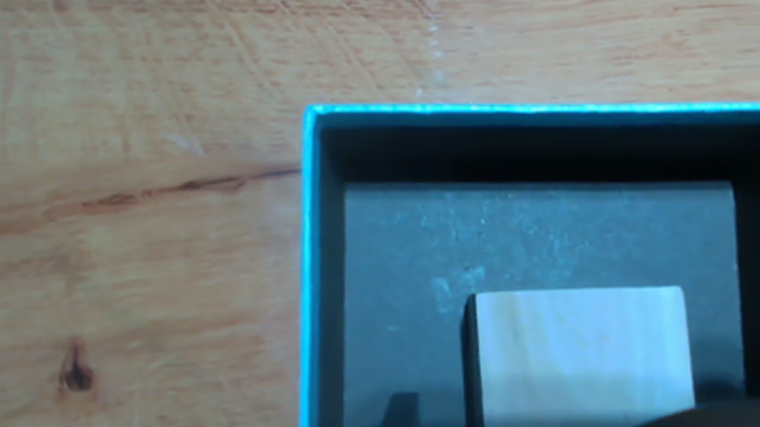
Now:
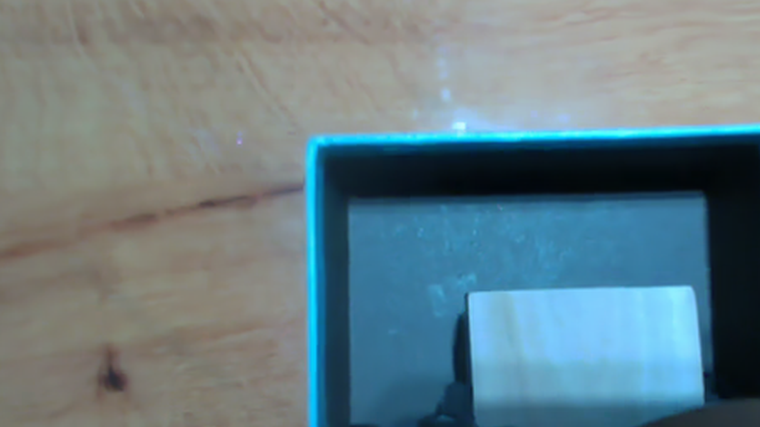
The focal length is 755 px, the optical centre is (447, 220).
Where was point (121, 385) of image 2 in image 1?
[87, 384]
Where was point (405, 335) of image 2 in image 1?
[405, 333]
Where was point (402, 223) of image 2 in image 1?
[404, 210]
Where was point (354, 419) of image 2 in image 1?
[346, 426]
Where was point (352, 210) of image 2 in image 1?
[349, 194]
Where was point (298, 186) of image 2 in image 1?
[291, 166]
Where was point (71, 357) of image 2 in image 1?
[31, 352]
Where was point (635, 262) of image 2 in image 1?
[656, 256]
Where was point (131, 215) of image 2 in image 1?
[105, 196]
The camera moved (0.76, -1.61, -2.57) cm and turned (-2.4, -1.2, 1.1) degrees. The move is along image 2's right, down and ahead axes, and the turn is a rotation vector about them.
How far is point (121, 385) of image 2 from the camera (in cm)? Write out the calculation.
Match in image 1: (87, 384)
Lens distortion: small
Without the rotation = (87, 384) rotated by (2.4, 1.2, -1.1) degrees = (112, 356)
Parallax in y = 356 - 385 = -29 px
Pixels from centre = 356 - 220 = 136 px
Depth = (focal length · move down - pixels from centre · move ahead) / parallax = (755 · (-1.61) - 136 · (-2.57)) / (-29) = (-1215.55 - (-349.52)) / (-29) = -866.03 / (-29) = 29.9 cm
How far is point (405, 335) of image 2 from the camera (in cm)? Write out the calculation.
Match in image 1: (405, 333)
Lens distortion: small
Without the rotation = (405, 333) rotated by (2.4, 1.2, -1.1) degrees = (423, 301)
Parallax in y = 301 - 335 = -34 px
Pixels from centre = 301 - 220 = 81 px
Depth = (focal length · move down - pixels from centre · move ahead) / parallax = (755 · (-1.61) - 81 · (-2.57)) / (-34) = (-1215.55 - (-208.17)) / (-34) = -1007.38 / (-34) = 29.6 cm
